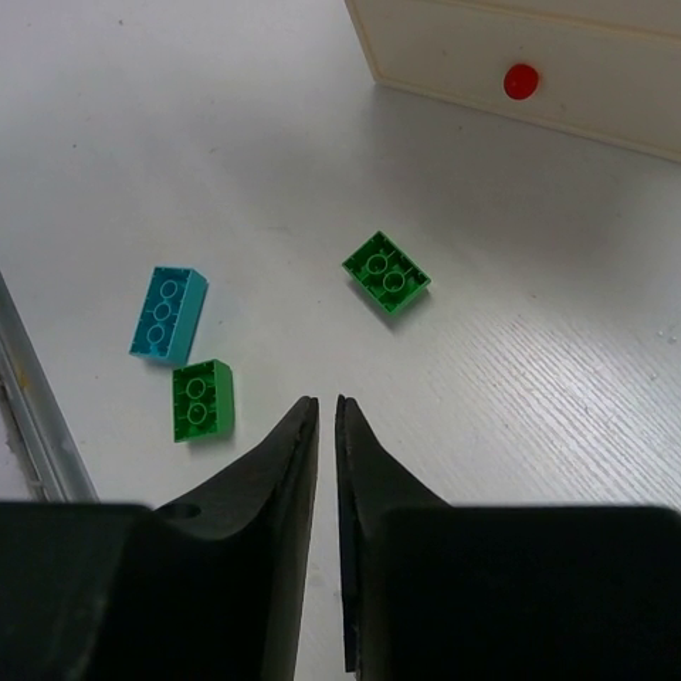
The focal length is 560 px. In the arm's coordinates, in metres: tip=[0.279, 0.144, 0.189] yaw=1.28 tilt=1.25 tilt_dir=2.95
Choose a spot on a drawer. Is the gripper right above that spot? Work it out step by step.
Drawer: at (657, 98)
Where the gripper would land: (426, 482)
Error right in the image ≈ 0.137 m
Error up in the image ≈ 0.185 m
Image right, in the arm's axes = (cos(yaw), sin(yaw)) = (cos(1.28), sin(1.28)) = (0.287, 0.958)
Image up, in the arm's axes = (-sin(yaw), cos(yaw)) = (-0.958, 0.287)
Move = error right * image right + error up * image up = 0.137 * (0.287, 0.958) + 0.185 * (-0.958, 0.287) = (-0.138, 0.184) m
Target = tip + move = (0.279, 0.144) + (-0.138, 0.184) = (0.141, 0.328) m
Distance to move = sqrt((-0.138)^2 + 0.184^2) = 0.230 m
Lined up (within 0.02 m)? 0.230 >= 0.02, so no
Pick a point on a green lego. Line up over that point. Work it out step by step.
Green lego: at (380, 266)
Where the gripper would land: (426, 482)
Error right in the image ≈ -0.020 m
Error up in the image ≈ 0.130 m
Image right, in the arm's axes = (cos(yaw), sin(yaw)) = (cos(1.28), sin(1.28)) = (0.287, 0.958)
Image up, in the arm's axes = (-sin(yaw), cos(yaw)) = (-0.958, 0.287)
Move = error right * image right + error up * image up = -0.020 * (0.287, 0.958) + 0.130 * (-0.958, 0.287) = (-0.130, 0.018) m
Target = tip + move = (0.279, 0.144) + (-0.130, 0.018) = (0.149, 0.162) m
Distance to move = sqrt((-0.130)^2 + 0.018^2) = 0.131 m
Lined up to begin with (within 0.02 m)? 0.131 >= 0.02, so no
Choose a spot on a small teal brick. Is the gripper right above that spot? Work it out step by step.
Small teal brick: at (169, 318)
Where the gripper would land: (426, 482)
Error right in the image ≈ -0.164 m
Error up in the image ≈ 0.109 m
Image right, in the arm's axes = (cos(yaw), sin(yaw)) = (cos(1.28), sin(1.28)) = (0.287, 0.958)
Image up, in the arm's axes = (-sin(yaw), cos(yaw)) = (-0.958, 0.287)
Move = error right * image right + error up * image up = -0.164 * (0.287, 0.958) + 0.109 * (-0.958, 0.287) = (-0.151, -0.126) m
Target = tip + move = (0.279, 0.144) + (-0.151, -0.126) = (0.128, 0.018) m
Distance to move = sqrt((-0.151)^2 + (-0.126)^2) = 0.197 m
Lined up (within 0.02 m)? 0.197 >= 0.02, so no
